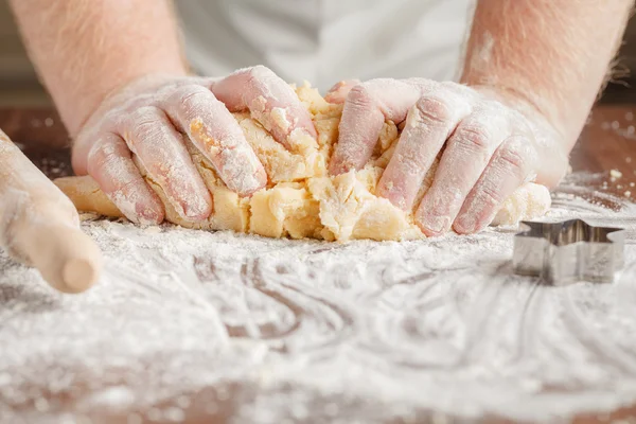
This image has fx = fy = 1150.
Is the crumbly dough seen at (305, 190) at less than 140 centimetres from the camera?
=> yes
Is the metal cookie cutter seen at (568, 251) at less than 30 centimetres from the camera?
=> no
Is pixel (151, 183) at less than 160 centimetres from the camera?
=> yes
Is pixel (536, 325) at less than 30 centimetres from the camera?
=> no
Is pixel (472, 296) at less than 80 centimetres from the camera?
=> yes
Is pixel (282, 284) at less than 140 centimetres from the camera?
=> yes
